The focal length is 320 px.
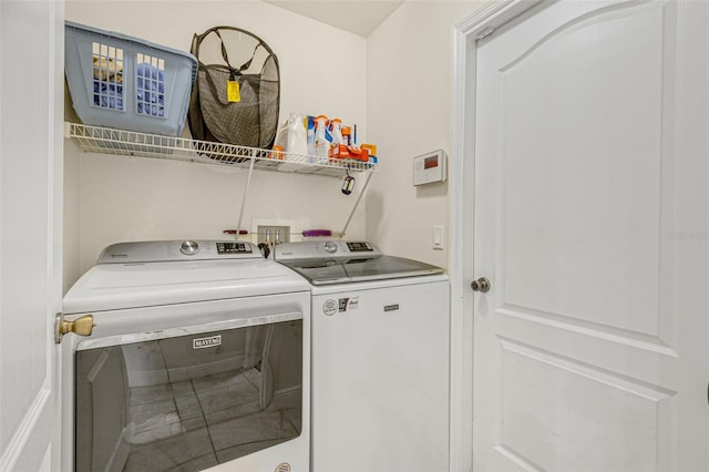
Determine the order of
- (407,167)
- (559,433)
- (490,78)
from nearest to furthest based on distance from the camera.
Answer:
(559,433)
(490,78)
(407,167)

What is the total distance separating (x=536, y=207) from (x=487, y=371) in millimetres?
779

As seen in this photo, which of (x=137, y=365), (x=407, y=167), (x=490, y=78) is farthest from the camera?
(x=407, y=167)

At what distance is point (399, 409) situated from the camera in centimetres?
141

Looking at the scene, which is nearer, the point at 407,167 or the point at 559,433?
the point at 559,433

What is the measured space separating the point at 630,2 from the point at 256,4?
1.81 metres

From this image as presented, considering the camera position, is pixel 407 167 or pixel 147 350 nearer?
pixel 147 350

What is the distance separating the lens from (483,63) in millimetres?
1519

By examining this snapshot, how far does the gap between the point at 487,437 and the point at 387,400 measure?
54 cm

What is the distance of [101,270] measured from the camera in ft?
4.03

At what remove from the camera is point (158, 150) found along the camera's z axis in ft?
5.14

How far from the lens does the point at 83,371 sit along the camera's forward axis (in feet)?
2.88

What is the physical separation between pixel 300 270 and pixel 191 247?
535 mm

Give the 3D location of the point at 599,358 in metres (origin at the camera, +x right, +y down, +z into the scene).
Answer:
(0.85, 0.43, 1.12)

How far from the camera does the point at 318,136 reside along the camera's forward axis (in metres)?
1.85

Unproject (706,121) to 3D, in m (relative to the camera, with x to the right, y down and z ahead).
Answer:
(0.97, -0.32, 0.89)

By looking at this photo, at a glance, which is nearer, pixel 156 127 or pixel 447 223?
pixel 156 127

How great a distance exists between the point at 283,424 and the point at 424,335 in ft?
2.29

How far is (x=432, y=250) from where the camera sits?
1700mm

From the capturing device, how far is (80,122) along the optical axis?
1.44 m

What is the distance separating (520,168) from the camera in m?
1.36

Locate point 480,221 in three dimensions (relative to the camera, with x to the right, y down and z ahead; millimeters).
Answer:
(593, -71, 1527)

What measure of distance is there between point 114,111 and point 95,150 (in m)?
0.41
